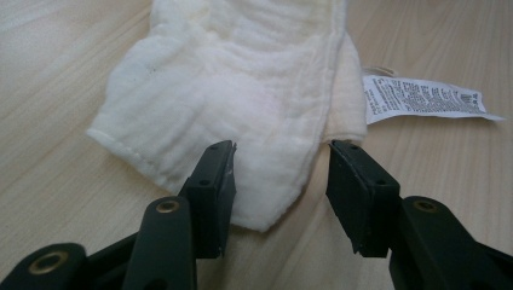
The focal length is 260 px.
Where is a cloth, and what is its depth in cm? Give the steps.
Pixel: (236, 75)
Opposite edges: (143, 39), (341, 138)
Span in pixels = sqrt((341 - 143)^2 + (138 - 39)^2) = 221 px
True span: about 9.3 cm
Depth = focal length * true span / span in pixels = 260 * 9.3 / 221 = 10.9 cm
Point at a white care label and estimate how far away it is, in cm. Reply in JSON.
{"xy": [399, 97], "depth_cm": 13.8}
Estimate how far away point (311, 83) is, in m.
0.113
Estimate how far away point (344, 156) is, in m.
0.081
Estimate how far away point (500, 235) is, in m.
0.119
